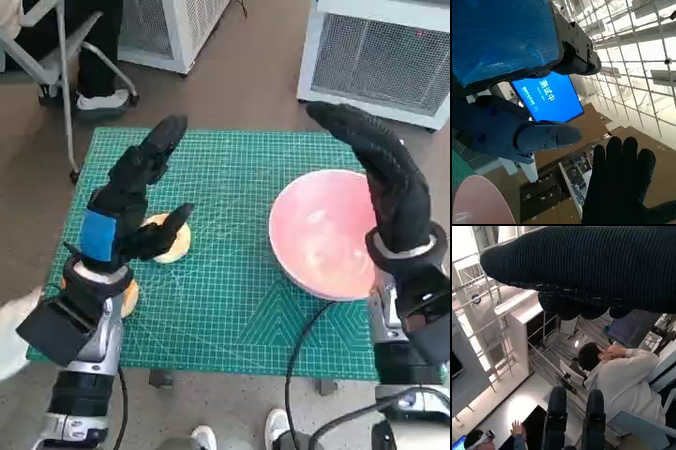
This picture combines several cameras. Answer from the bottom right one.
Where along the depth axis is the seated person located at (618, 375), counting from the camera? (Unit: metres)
Depth: 1.031 metres.
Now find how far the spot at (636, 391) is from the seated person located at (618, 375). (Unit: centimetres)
I get 13.2 centimetres.
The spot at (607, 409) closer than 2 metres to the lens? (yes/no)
yes
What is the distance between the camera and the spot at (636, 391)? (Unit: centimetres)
Approximately 102.8 centimetres.
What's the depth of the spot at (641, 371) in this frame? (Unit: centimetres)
Around 101.9 centimetres.
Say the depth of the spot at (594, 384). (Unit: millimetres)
1107 millimetres or so.
